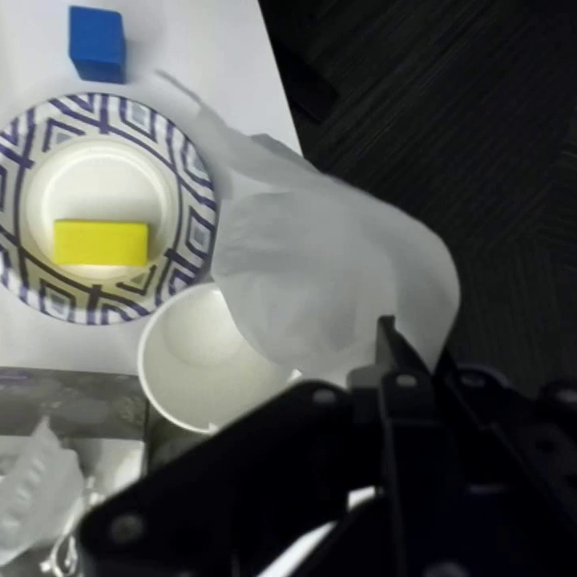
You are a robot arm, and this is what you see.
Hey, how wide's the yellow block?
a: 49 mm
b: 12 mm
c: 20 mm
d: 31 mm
d
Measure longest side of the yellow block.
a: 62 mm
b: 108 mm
a
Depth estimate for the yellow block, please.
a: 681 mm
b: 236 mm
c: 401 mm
c
